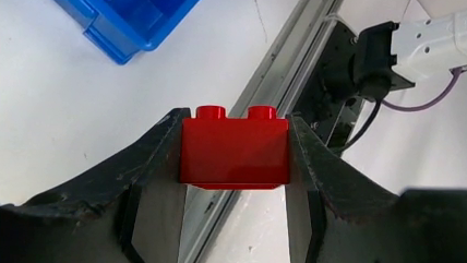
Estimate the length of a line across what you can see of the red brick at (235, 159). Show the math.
Real span ~ 2.1 cm
Opposite edges: (235, 118), (235, 189)
Apparent span = 189 - 118 = 71 px
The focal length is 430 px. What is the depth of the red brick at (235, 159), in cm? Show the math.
Distance from the camera = focal length * real span / apparent span = 430 * 2.1 / 71 = 12.7 cm
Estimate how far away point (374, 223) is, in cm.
4.4
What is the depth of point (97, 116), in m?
0.447
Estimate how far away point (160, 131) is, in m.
0.121
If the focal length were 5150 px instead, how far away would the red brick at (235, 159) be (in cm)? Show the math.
Distance from the camera = focal length * real span / apparent span = 5150 * 2.1 / 71 = 152.3 cm
